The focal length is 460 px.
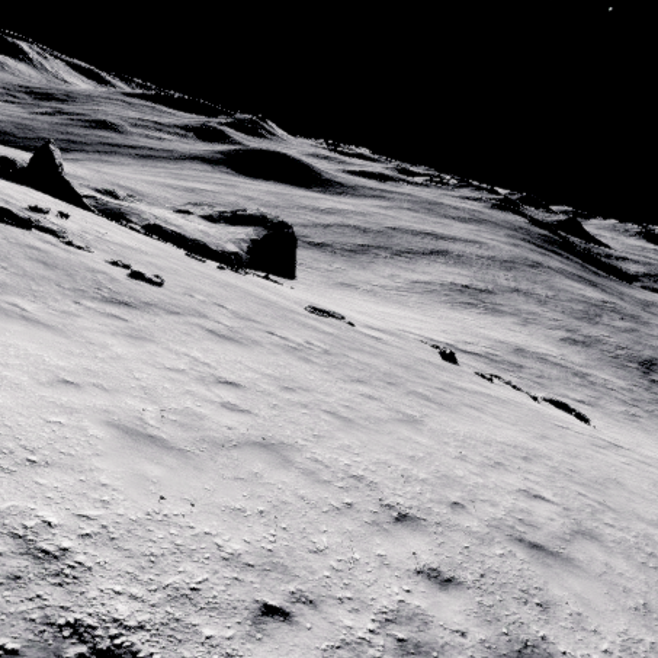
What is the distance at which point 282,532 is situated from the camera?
5.23 meters

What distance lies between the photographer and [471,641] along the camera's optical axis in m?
4.60

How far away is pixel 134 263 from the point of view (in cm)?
1591

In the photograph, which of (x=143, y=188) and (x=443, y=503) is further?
(x=143, y=188)

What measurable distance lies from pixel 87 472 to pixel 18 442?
694mm

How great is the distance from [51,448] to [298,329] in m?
11.1

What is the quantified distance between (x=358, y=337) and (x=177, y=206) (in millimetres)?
46933

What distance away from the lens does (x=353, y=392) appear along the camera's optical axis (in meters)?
11.0

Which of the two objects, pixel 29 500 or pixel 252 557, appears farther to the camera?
pixel 252 557

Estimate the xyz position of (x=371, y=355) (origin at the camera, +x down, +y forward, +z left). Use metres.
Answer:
(0.92, 15.76, -1.49)

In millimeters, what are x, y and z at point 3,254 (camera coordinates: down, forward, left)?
(-1619, 11296, 7205)

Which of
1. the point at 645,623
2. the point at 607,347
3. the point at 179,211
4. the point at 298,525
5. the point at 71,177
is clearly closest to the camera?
the point at 298,525

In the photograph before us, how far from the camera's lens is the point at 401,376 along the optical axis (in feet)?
46.6

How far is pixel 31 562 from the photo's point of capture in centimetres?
346

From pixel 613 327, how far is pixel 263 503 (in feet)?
201

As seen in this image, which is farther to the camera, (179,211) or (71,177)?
(71,177)

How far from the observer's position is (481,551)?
20.5 ft

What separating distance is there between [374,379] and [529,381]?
16.7 meters

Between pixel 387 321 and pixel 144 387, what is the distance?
23585 millimetres

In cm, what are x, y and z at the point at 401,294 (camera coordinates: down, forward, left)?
(-380, 5157, -829)

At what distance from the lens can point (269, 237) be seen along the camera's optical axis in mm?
49577

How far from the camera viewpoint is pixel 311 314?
19954 mm

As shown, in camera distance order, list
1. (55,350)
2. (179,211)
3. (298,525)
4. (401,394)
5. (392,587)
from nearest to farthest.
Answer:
(392,587) → (298,525) → (55,350) → (401,394) → (179,211)
